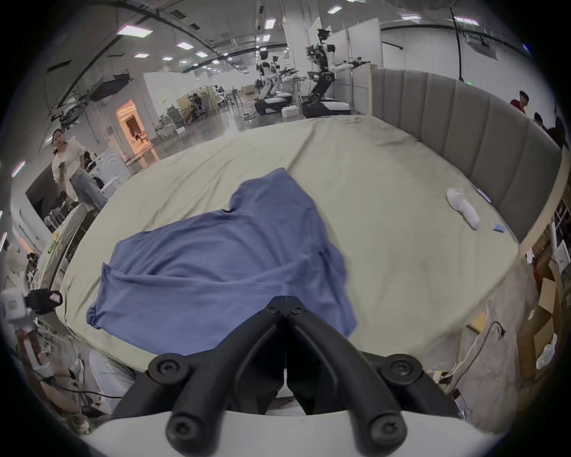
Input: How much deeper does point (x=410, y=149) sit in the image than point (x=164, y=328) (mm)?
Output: 297mm.
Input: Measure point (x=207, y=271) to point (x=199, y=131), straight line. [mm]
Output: 4842mm.
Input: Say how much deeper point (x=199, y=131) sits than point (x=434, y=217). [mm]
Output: 3393mm.
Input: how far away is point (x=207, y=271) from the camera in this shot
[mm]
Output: 284mm.
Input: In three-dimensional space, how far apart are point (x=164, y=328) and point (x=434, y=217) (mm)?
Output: 600mm.
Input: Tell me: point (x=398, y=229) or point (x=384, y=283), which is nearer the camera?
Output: Point (x=384, y=283).
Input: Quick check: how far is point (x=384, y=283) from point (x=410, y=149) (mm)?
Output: 606mm.
